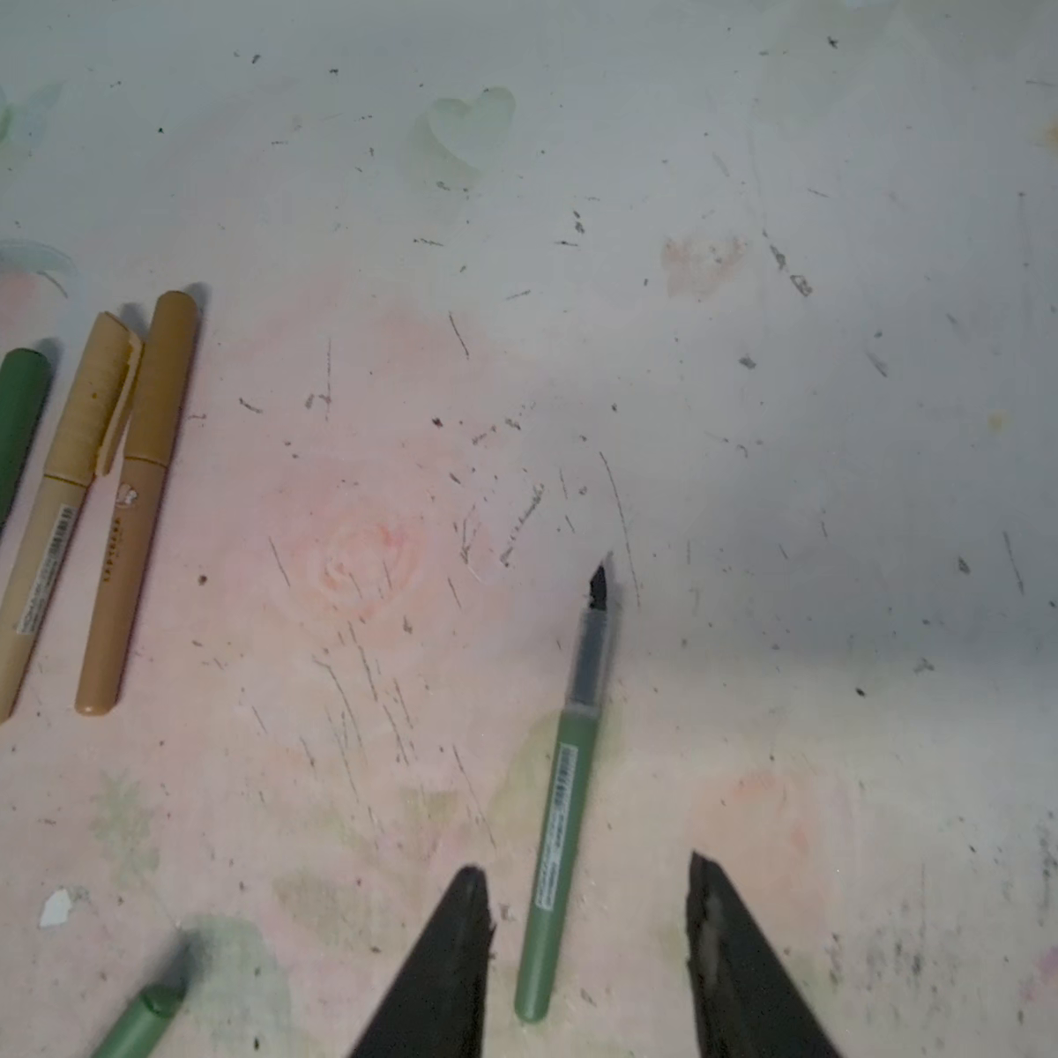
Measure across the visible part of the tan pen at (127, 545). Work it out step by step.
Real size ≈ 13.8 cm
Opposite edges: (93, 714), (180, 292)
Apparent size = √((180 − 93)² + (714 − 292)²) = 431 px
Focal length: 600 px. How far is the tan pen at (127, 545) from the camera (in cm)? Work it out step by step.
Distance from the camera = focal length × real size / apparent size = 600 × 13.8 / 431 = 19.2 cm
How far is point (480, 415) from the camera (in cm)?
20.7
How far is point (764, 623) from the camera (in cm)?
18.8
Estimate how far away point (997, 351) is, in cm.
19.7
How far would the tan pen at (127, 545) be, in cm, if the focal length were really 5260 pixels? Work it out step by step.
Distance from the camera = focal length × real size / apparent size = 5260 × 13.8 / 431 = 168.4 cm
